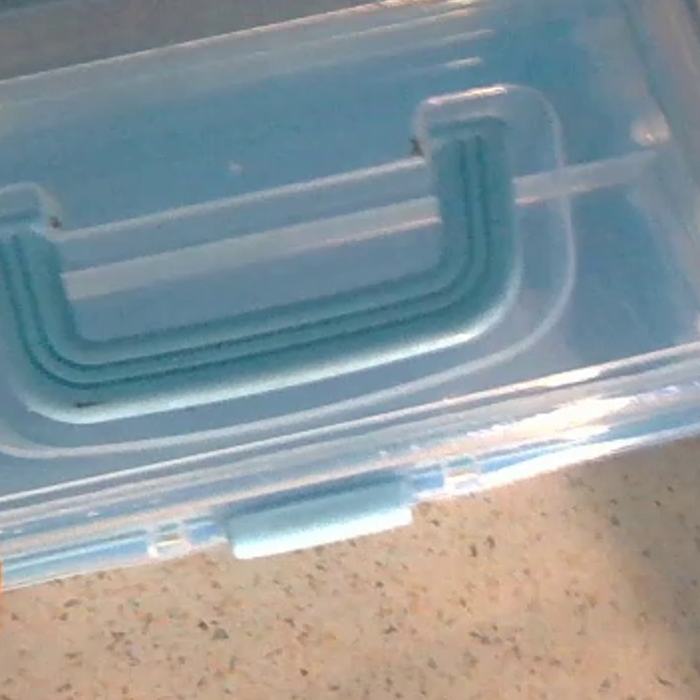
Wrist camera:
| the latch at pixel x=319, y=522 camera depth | 20 cm |
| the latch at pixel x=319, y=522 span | 5 cm |
